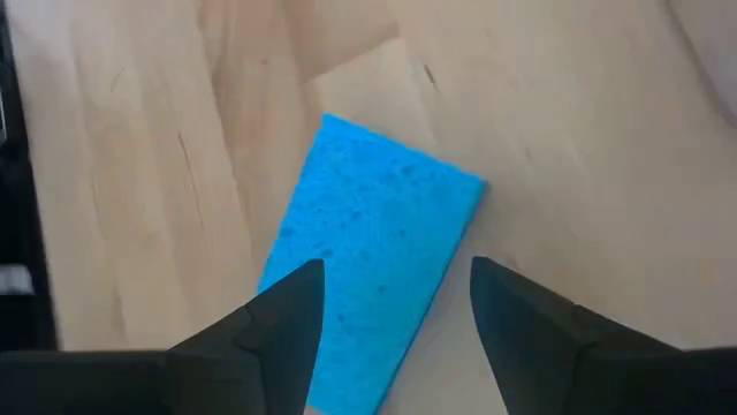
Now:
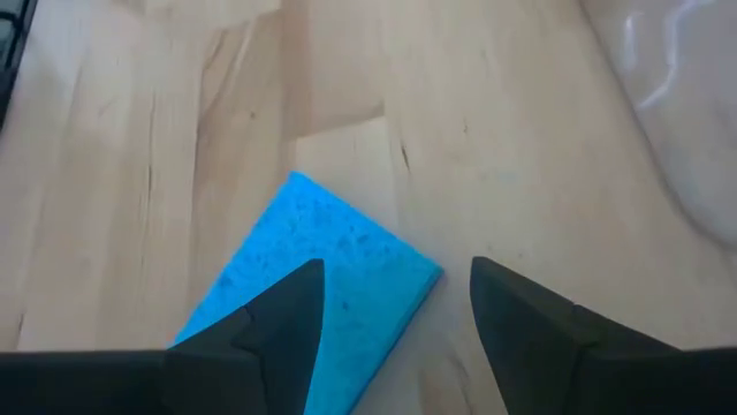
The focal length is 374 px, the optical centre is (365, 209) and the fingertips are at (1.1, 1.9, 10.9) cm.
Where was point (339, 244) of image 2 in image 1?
[384, 179]
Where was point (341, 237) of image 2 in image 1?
[385, 171]
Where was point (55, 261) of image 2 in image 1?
[125, 241]
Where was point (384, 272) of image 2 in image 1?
[432, 198]
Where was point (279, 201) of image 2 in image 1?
[317, 148]
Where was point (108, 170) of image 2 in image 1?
[140, 143]
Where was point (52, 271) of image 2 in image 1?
[126, 251]
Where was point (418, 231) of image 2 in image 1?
[457, 147]
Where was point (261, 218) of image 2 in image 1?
[305, 167]
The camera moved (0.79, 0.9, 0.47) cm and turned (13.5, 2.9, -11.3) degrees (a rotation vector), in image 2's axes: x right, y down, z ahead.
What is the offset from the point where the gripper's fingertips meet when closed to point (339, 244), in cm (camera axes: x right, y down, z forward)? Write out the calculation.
Same point in image 1: (384, 179)
Lens distortion: small
Corrected for the turn = (384, 179) rotated by (-13.5, -2.9, 11.3) degrees = (362, 270)
Shift in y = 270 − 244 = 26 px
Pixels from centre = 270 − 209 = 61 px
Depth = (focal length × move down − pixels from centre × move ahead) ÷ shift = (374 × 0.9 − 61 × 0.47) ÷ 26 = (336.6 − 28.67) ÷ 26 = 307.93 ÷ 26 = 11.8 cm
Right of the camera = (x − centre x) × depth ÷ focal length = (339 − 365) × 11.8 ÷ 374 = -0.8 cm
Down from the camera = (y − centre y) × depth ÷ focal length = (244 − 209) × 11.8 ÷ 374 = 1.1 cm
Offset = (right, down, depth) − fingertips = (-0.8, 1.1, 11.8) − (1.1, 1.9, 10.9) = (-1.9, -0.8, 0.9) cm
Between the fingers? maybe
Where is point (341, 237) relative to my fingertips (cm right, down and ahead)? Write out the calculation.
Same point in image 1: (385, 171)
Lens distortion: small
Corrected for the turn = (385, 171) rotated by (-13.5, -2.9, 11.3) degrees = (364, 262)
Shift in y = 262 − 237 = 25 px
Pixels from centre = 262 − 209 = 53 px
Depth = (focal length × move down − pixels from centre × move ahead) ÷ shift = (374 × 0.9 − 53 × 0.47) ÷ 25 = (336.6 − 24.91) ÷ 25 = 311.69 ÷ 25 = 12.5 cm
Right of the camera = (x − centre x) × depth ÷ focal length = (341 − 365) × 12.5 ÷ 374 = -0.8 cm
Down from the camera = (y − centre y) × depth ÷ focal length = (237 − 209) × 12.5 ÷ 374 = 0.9 cm
Offset = (right, down, depth) − fingertips = (-0.8, 0.9, 12.5) − (1.1, 1.9, 10.9) = (-1.9, -1.0, 1.6) cm
Between the fingers? no
